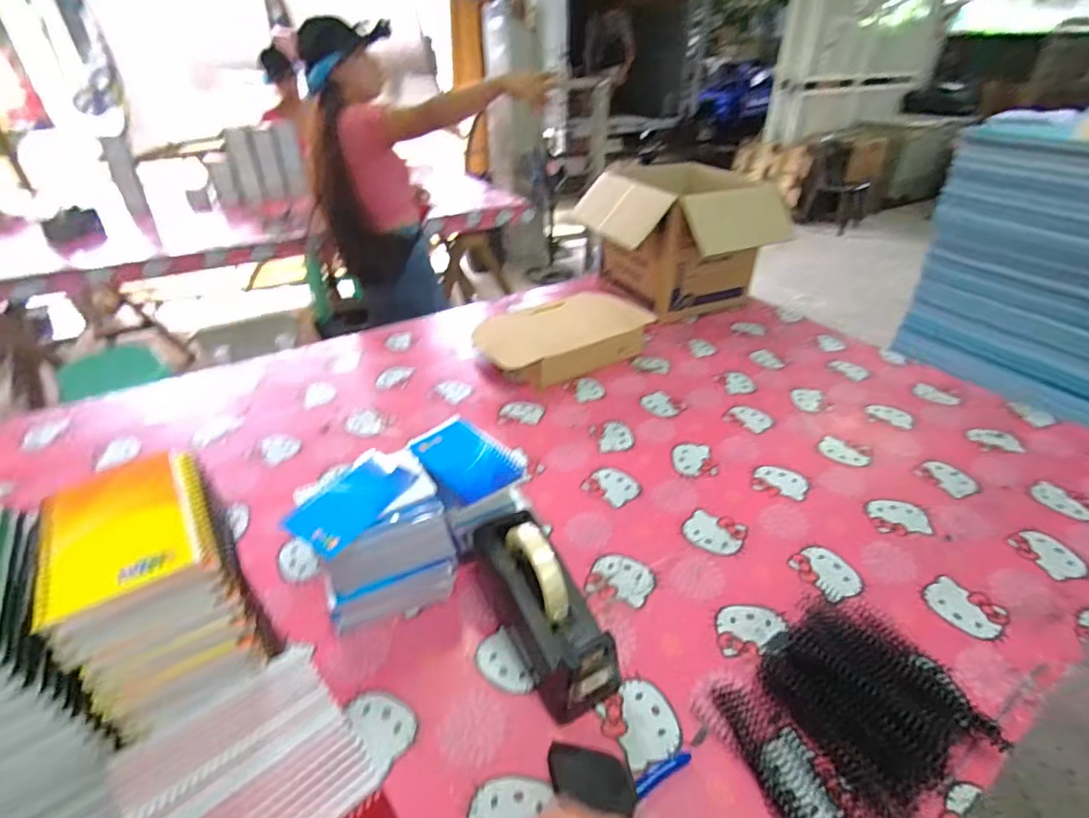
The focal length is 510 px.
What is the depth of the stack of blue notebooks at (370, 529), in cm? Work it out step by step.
Edges: (337, 471), (409, 614)
Real size ≈ 18.9 cm
Apparent size = √((409 − 337)² + (614 − 471)²) = 160 px
Depth = focal length × real size / apparent size = 510 × 18.9 / 160 = 60.2 cm
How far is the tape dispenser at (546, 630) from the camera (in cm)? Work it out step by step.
Edges: (494, 518), (594, 707)
Real size ≈ 23.1 cm
Apparent size = √((594 − 494)² + (707 − 518)²) = 214 px
Depth = focal length × real size / apparent size = 510 × 23.1 / 214 = 55.1 cm
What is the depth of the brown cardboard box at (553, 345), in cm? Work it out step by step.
Edges: (482, 359), (655, 315)
Real size ≈ 38.6 cm
Apparent size = √((655 − 482)² + (359 − 315)²) = 179 px
Depth = focal length × real size / apparent size = 510 × 38.6 / 179 = 110.0 cm
